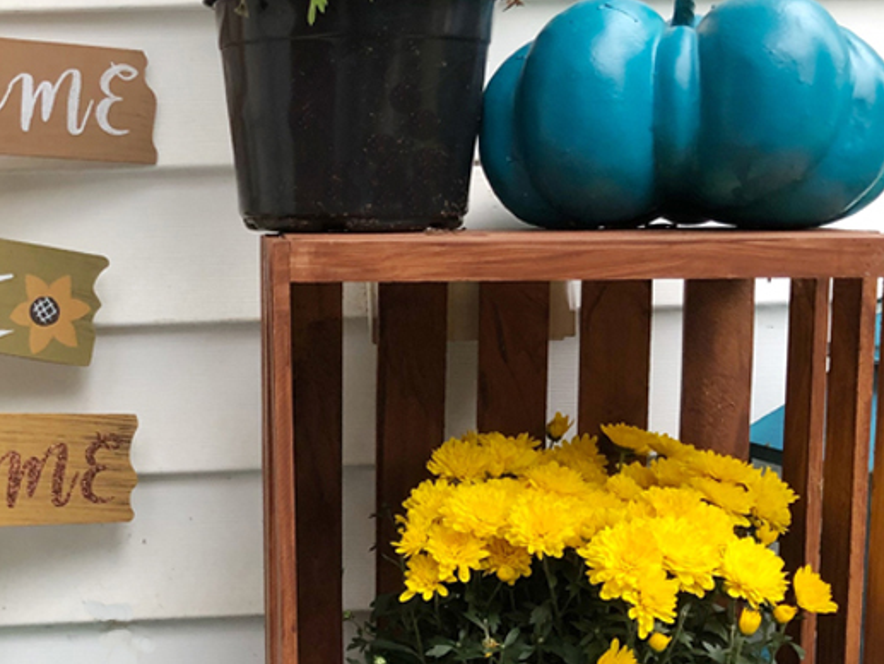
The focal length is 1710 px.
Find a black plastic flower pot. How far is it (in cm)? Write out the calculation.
Position in the image: (354, 96)
Opposite edges: (236, 149), (489, 35)
Size in pixels = √((489 − 236)² + (149 − 35)²) = 277 px
True size ≈ 15.0 cm
Distance = focal length × true size ÷ size in pixels = 1710 × 15.0 ÷ 277 = 92.6 cm
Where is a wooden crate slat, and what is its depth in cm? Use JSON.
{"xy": [282, 644], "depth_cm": 93.0}
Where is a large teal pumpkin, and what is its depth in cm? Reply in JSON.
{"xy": [693, 117], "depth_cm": 92.1}
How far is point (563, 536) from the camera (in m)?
0.92
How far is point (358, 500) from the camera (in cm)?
117.5
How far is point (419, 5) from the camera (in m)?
0.91
